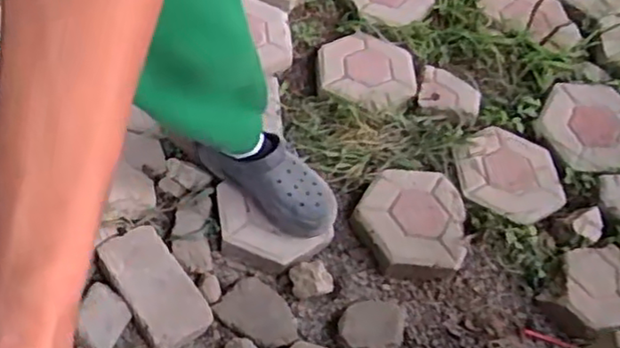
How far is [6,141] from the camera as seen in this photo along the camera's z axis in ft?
0.90

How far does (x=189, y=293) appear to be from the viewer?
1097 millimetres

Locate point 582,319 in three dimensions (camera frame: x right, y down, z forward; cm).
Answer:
(43.9, 23.8, 117.6)

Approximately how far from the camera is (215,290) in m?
1.11

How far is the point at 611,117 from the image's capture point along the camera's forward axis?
1392 millimetres

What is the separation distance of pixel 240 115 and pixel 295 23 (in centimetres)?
59.3

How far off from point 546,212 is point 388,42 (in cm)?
46.2

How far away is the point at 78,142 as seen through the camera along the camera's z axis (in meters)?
0.27

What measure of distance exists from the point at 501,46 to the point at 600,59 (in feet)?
0.69

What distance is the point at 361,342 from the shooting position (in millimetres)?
1076

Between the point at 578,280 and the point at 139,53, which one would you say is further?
the point at 578,280

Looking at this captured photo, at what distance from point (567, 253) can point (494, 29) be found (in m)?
0.50

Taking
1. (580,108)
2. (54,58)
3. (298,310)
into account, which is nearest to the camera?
(54,58)

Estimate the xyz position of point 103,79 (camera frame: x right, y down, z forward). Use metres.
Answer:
(-0.087, -0.040, 0.277)

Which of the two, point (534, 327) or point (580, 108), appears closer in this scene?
point (534, 327)

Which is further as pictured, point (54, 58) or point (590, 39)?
point (590, 39)

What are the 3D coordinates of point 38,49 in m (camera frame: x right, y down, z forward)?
(-0.113, -0.052, 0.269)

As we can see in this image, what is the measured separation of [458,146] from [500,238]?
19.0 centimetres

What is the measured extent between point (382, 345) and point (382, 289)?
12.1cm

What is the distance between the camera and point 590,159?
1.38m

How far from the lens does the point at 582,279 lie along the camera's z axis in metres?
1.25

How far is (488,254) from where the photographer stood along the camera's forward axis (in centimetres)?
123.9

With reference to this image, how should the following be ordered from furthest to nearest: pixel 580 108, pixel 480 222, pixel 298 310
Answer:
pixel 580 108 > pixel 480 222 > pixel 298 310
